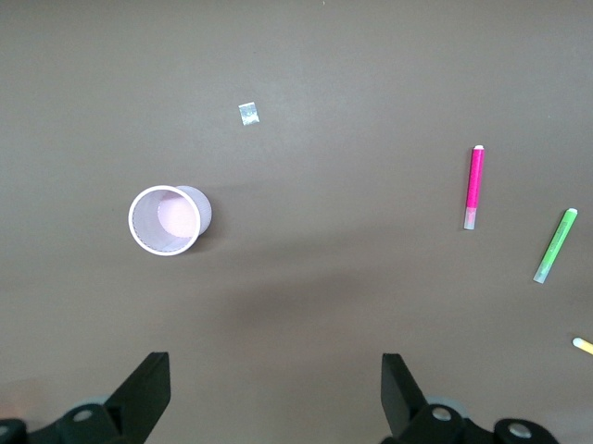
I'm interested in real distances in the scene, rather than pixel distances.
Measure how far the spot at (352, 153) and the spot at (503, 214) are from each other.
26.9 centimetres
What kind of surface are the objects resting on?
a plain grey flat surface
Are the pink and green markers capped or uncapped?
capped
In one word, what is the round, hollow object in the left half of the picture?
cup
what depth is the spot at (351, 321) at
59.6 centimetres
Need depth of the pale pink cup located at (166, 221) from the camera.
54.1 centimetres
